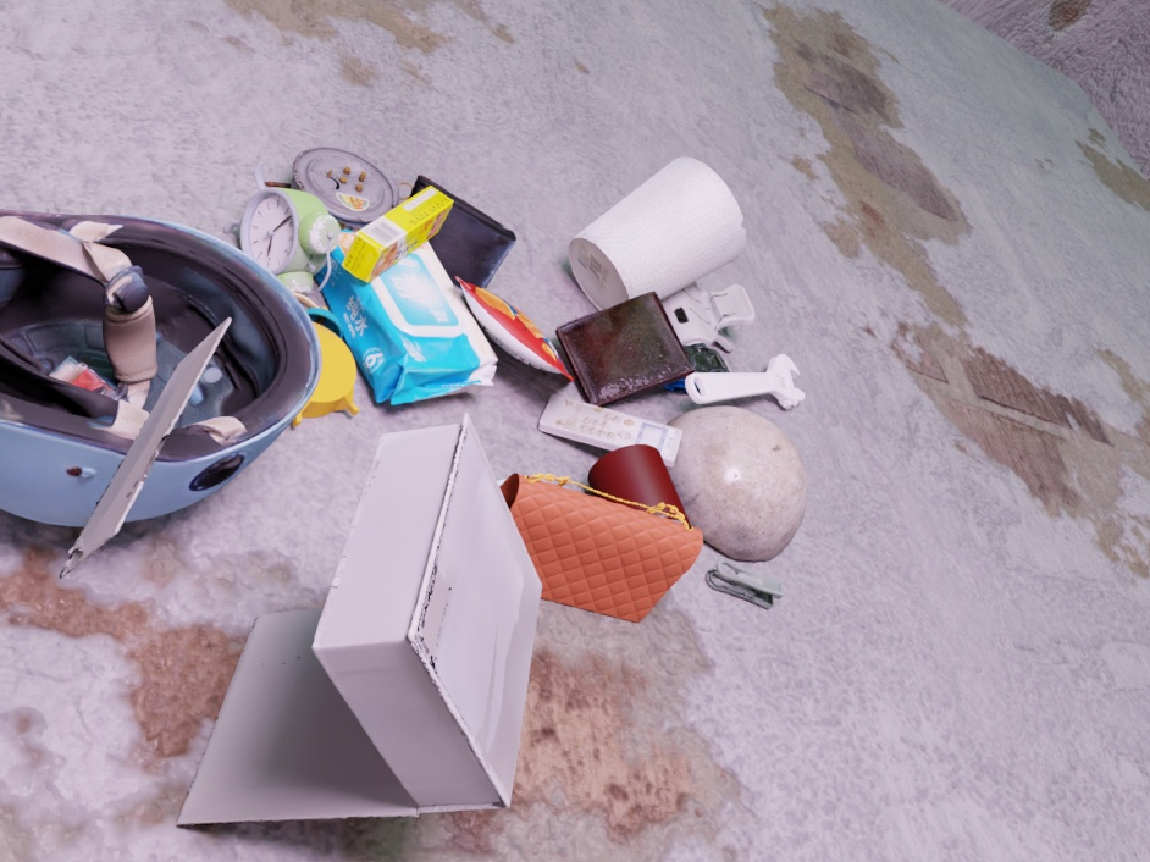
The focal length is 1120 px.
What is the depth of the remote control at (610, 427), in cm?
109.4
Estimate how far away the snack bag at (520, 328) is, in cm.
109.2
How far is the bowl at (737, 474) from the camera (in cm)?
114.0
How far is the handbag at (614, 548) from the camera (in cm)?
94.0
